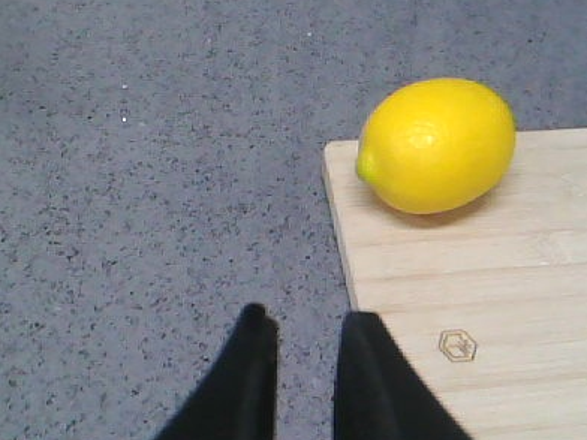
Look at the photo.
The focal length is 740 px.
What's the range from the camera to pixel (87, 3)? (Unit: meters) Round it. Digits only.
0.54

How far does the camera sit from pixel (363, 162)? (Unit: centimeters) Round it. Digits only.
36

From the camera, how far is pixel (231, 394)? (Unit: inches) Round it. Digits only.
3

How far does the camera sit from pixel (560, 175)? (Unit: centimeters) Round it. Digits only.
41

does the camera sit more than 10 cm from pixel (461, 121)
yes

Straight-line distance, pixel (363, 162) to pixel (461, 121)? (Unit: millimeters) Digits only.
51

